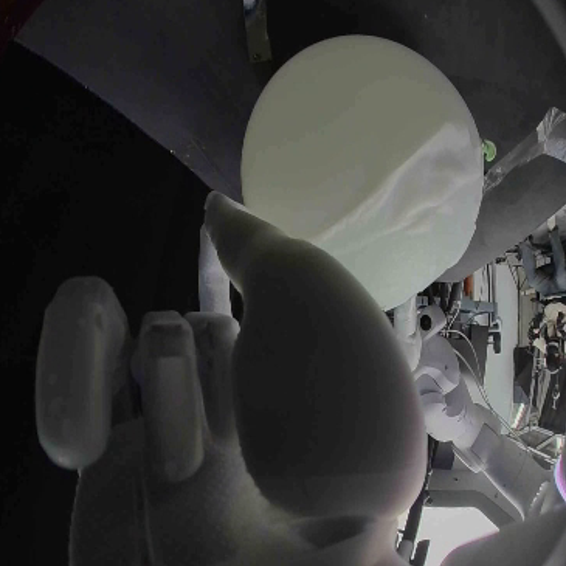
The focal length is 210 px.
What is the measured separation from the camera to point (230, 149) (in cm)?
23.9

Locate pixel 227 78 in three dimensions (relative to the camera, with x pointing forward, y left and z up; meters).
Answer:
(0.156, 0.046, 0.154)

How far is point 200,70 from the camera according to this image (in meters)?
0.145

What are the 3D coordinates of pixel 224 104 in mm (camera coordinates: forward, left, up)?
(182, 56, 149)

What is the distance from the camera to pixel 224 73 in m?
0.151

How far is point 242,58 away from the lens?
139 millimetres

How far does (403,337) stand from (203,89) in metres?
0.310

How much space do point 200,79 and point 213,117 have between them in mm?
42

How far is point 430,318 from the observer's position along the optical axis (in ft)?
0.905

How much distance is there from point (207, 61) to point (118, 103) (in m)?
0.118

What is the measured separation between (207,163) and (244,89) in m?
0.118

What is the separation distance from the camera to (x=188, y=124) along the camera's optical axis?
20.1 cm

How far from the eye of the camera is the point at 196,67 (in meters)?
0.141

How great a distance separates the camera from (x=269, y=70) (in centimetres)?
15.0

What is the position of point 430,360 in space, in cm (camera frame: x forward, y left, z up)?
(26.6, -22.3, -8.8)

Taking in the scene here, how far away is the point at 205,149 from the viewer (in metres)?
0.238

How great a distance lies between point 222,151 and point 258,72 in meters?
0.108
